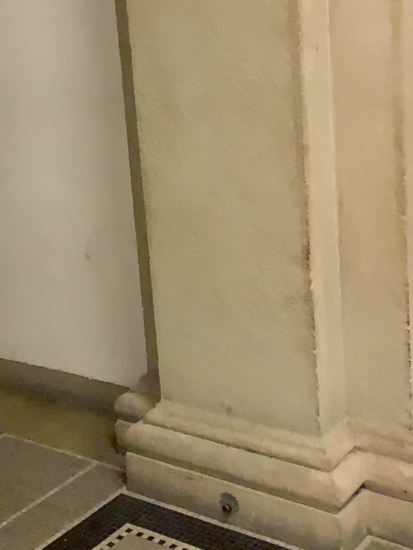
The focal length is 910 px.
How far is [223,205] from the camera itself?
248 centimetres

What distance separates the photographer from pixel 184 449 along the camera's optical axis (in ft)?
8.90

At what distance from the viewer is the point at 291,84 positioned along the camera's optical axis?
2285 mm

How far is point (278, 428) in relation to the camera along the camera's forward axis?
2599mm

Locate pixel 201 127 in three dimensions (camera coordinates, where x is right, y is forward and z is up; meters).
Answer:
(-0.01, 2.45, 0.40)

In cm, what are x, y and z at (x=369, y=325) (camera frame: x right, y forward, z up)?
(43, 250, -13)

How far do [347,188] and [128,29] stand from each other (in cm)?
75

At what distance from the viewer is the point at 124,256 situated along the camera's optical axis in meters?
3.18

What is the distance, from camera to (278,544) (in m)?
2.53

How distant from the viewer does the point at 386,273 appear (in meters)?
2.44

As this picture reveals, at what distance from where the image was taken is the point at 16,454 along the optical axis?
3.13 m

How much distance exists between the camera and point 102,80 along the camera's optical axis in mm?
3053

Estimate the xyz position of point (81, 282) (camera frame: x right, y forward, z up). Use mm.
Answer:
(-459, 3334, -27)
